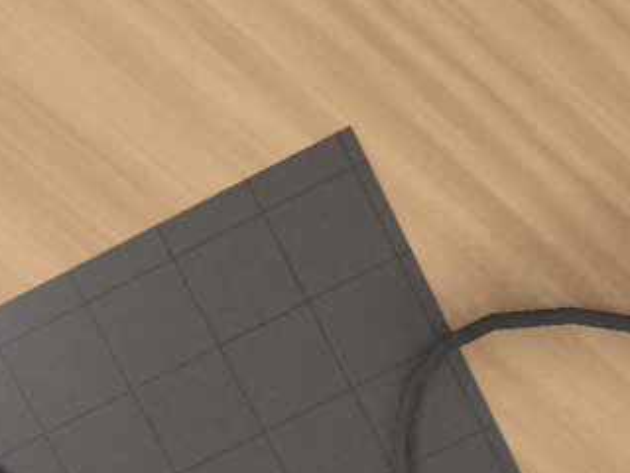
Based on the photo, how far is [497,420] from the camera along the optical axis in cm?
22.7

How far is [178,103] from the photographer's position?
0.210 metres

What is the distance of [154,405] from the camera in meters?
0.215

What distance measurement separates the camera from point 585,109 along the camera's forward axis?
0.728 ft

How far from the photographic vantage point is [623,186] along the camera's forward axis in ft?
0.737

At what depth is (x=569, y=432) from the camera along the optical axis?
0.229 metres

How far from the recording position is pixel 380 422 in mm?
223

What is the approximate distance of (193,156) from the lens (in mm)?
211
